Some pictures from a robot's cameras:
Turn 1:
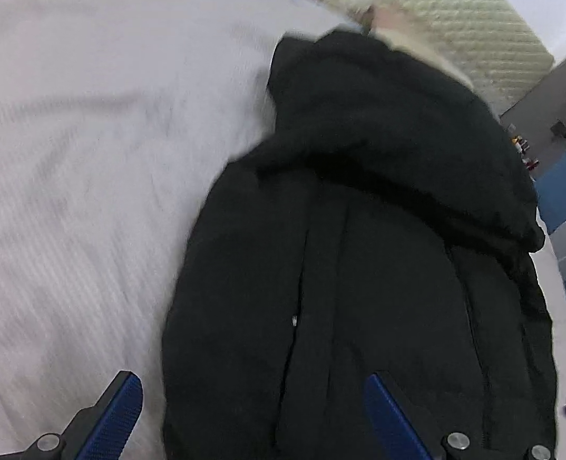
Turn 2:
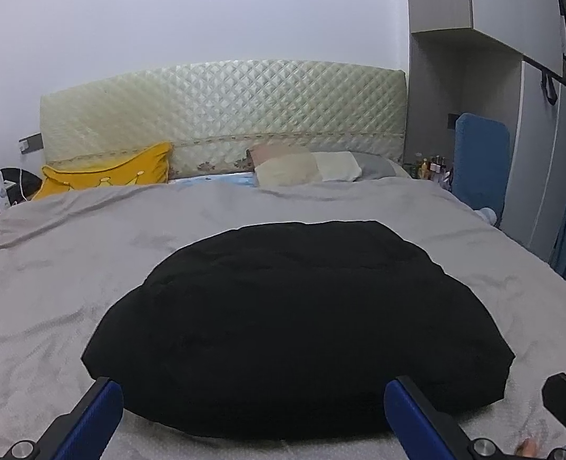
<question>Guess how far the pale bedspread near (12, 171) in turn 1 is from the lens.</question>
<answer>Seen from the camera, the pale bedspread near (12, 171) in turn 1 lies at a depth of 21.1cm.</answer>
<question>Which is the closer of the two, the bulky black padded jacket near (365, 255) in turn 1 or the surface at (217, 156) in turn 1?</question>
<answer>In the depth comparison of the bulky black padded jacket near (365, 255) in turn 1 and the surface at (217, 156) in turn 1, the closer one is the bulky black padded jacket near (365, 255) in turn 1.</answer>
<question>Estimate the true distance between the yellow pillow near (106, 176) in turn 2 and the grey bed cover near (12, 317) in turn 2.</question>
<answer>Between the yellow pillow near (106, 176) in turn 2 and the grey bed cover near (12, 317) in turn 2, the distance is 82.9cm.</answer>
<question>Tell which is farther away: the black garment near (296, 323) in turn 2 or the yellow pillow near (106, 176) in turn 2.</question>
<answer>Depth comparison of the black garment near (296, 323) in turn 2 and the yellow pillow near (106, 176) in turn 2: the farther is the yellow pillow.</answer>
